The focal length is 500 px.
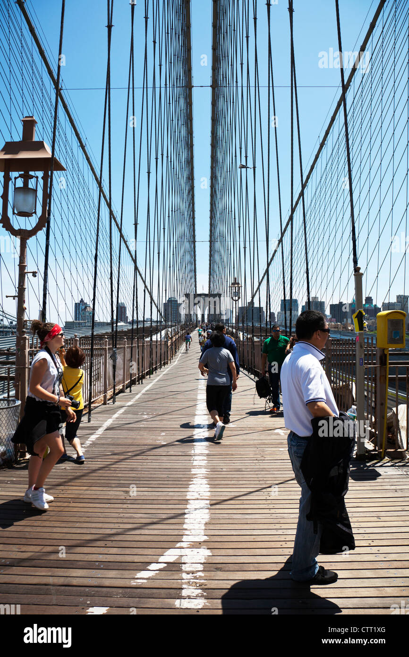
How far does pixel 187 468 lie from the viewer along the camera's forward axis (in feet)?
13.8

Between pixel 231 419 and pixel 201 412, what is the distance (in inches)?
28.7

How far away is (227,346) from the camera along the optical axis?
227 inches

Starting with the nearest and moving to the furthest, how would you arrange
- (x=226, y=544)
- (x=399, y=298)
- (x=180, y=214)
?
(x=226, y=544), (x=399, y=298), (x=180, y=214)

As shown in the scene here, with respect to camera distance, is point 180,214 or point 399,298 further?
point 180,214

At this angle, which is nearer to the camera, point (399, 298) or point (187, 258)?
point (399, 298)

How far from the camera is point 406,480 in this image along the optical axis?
377 cm

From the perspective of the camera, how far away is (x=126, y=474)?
405cm

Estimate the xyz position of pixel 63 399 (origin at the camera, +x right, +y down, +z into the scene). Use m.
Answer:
(-0.89, 0.45, 3.18)

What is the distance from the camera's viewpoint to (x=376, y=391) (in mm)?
4574

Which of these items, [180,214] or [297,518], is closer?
[297,518]

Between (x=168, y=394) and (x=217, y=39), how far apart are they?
3042cm

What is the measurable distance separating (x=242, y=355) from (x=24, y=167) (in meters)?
12.7

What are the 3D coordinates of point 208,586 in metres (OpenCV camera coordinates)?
(0.02, 1.13, 2.20)

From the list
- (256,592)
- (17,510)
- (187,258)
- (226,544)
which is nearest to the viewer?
(256,592)

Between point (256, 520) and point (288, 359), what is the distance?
4.09 feet

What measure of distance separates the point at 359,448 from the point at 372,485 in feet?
2.24

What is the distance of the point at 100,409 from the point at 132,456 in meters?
3.03

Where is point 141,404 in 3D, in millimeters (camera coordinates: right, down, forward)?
(-1010, 1231, 8094)

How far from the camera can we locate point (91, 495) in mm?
3496

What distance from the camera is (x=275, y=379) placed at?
696cm

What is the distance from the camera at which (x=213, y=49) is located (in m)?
33.9

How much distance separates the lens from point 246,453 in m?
4.75
